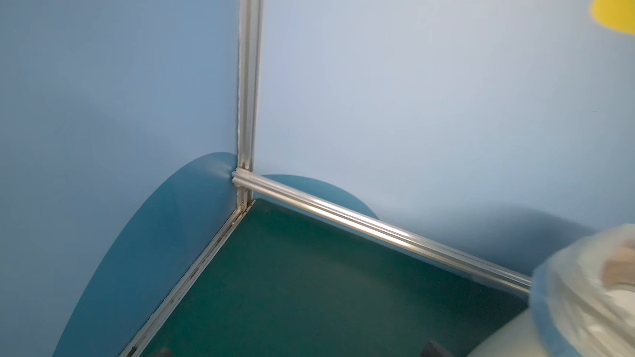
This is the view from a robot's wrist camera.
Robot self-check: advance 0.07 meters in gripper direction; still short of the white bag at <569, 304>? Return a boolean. true
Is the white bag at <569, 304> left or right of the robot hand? right
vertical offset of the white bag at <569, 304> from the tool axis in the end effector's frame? down: 0.122 meters
